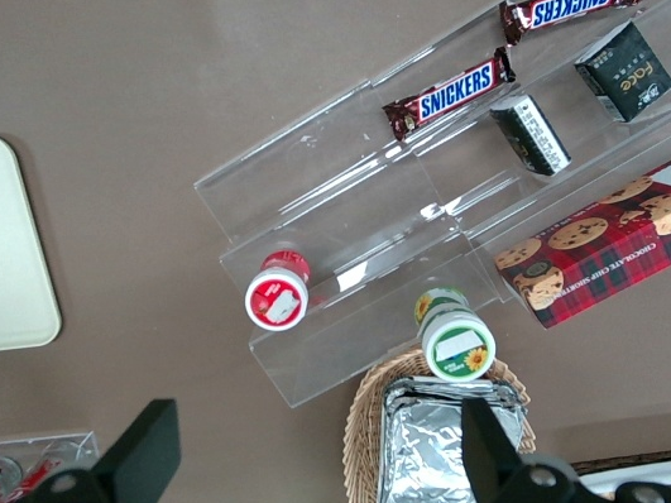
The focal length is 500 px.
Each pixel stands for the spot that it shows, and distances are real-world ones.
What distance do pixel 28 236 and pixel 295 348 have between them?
13.10 inches

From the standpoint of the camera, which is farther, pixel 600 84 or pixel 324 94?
pixel 324 94

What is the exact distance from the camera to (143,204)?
57.3 centimetres

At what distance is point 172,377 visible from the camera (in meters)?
0.635

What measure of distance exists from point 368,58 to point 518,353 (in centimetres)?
39.1

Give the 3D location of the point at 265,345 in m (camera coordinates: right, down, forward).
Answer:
(-0.069, 0.093, 0.504)

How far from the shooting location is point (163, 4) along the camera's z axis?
0.519 metres

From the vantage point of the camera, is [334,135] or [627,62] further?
[334,135]

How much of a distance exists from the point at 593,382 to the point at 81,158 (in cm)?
65.8

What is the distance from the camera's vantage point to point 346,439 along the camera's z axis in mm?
594

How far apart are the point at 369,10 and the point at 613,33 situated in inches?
9.24

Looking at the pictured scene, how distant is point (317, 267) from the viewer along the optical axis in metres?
0.586

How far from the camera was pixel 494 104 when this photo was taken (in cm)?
47.7

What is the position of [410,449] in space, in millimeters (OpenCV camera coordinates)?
(83, 218, 560)

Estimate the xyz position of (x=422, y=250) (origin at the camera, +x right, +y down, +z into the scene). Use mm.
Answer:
(90, -1, 514)

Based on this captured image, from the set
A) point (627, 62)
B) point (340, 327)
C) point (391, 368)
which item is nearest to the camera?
point (627, 62)

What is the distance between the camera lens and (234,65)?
53.2 cm

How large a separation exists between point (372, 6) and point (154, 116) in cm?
26.0

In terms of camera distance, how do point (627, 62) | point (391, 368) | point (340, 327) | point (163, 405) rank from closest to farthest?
point (163, 405)
point (627, 62)
point (340, 327)
point (391, 368)

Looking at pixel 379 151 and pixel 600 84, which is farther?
pixel 379 151

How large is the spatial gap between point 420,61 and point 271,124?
174mm

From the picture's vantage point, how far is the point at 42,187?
57.2 centimetres

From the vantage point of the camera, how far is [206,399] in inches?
25.22
